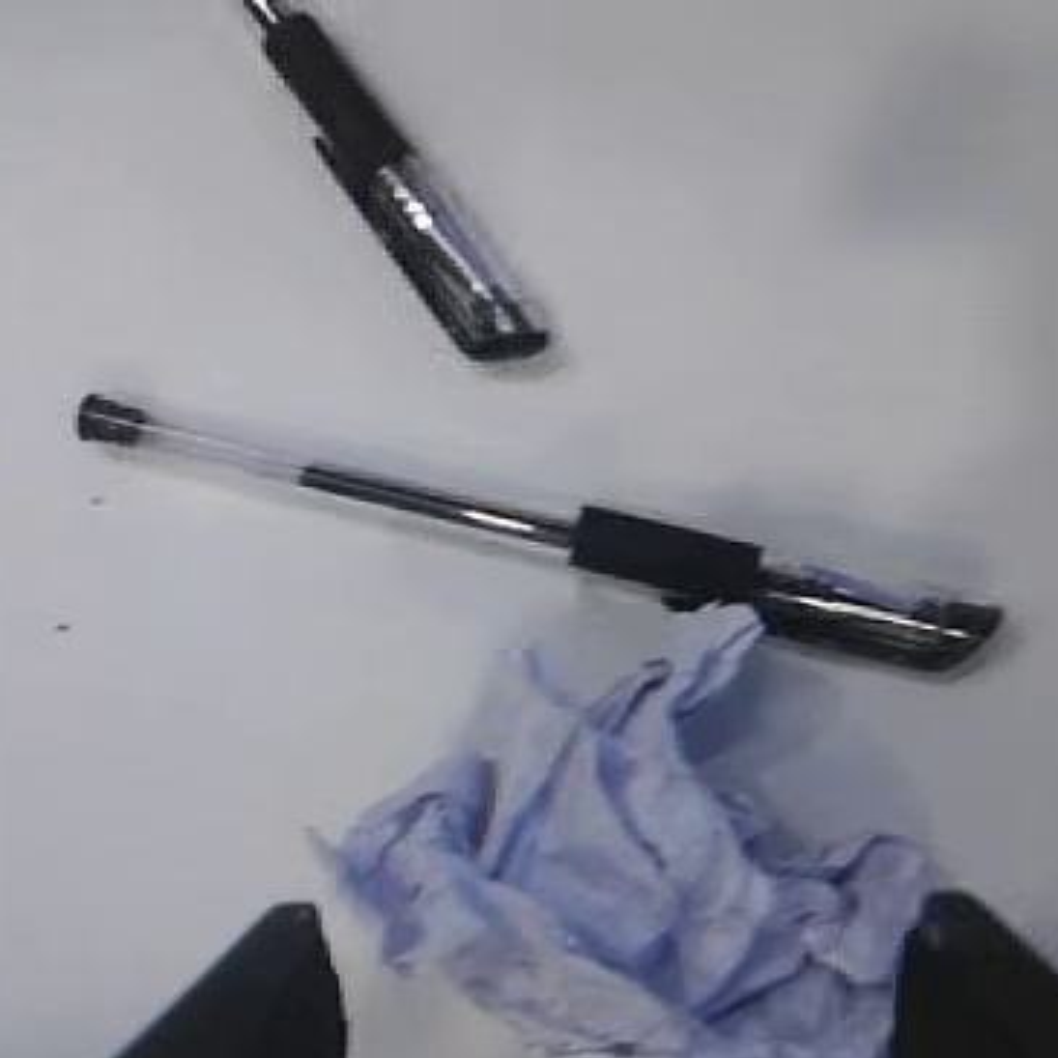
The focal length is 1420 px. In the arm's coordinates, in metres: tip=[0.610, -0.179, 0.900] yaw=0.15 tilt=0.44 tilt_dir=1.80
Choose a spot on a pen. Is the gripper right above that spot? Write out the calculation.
Pen: pixel (450, 262)
Where the gripper would land: (617, 848)
Error right in the image ≈ -0.027 m
Error up in the image ≈ 0.089 m
Image right, in the arm's axes = (cos(yaw), sin(yaw)) = (cos(0.15), sin(0.15)) = (0.989, 0.149)
Image up, in the arm's axes = (-sin(yaw), cos(yaw)) = (-0.149, 0.989)
Move = error right × image right + error up × image up = -0.027 × (0.989, 0.149) + 0.089 × (-0.149, 0.989) = (-0.040, 0.084) m
Goal = tip + move = (0.610, -0.179) + (-0.040, 0.084) = (0.570, -0.095) m
Length of the move = √((-0.040)² + 0.084²) = 0.093 m
Lined up (within 0.02 m)? 0.093 ≥ 0.02, so no
